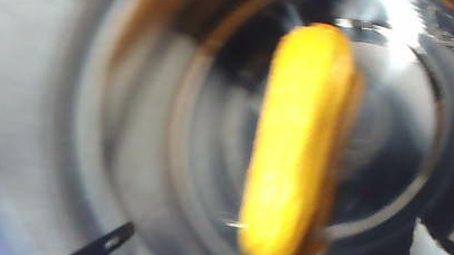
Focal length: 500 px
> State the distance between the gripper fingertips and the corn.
around 11 cm
